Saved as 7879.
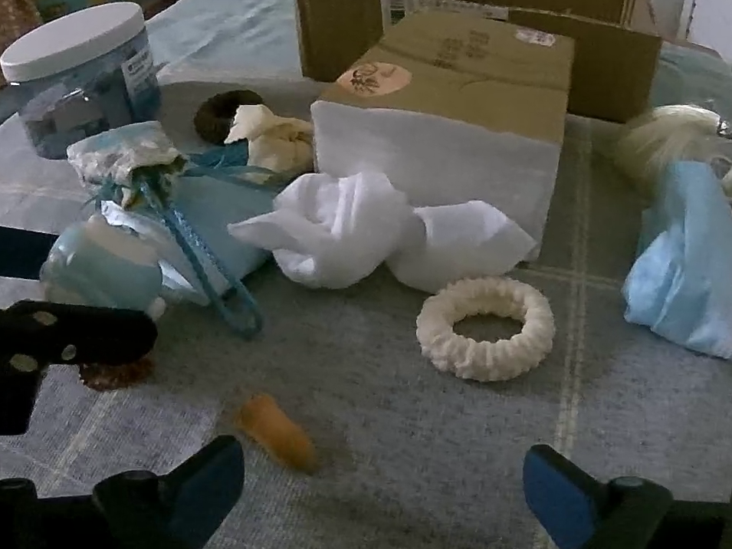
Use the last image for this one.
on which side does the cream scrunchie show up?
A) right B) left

A)

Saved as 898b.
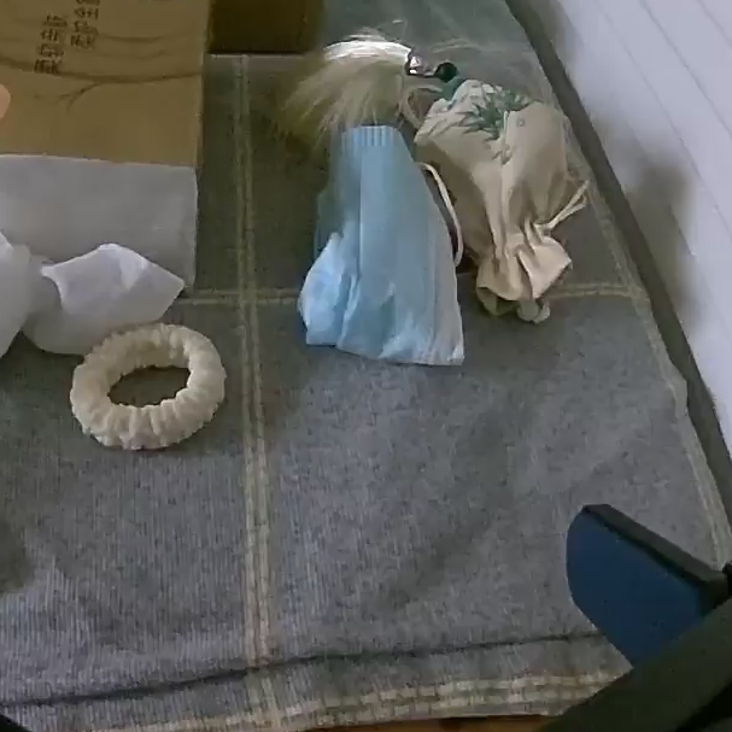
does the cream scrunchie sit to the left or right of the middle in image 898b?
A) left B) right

A)

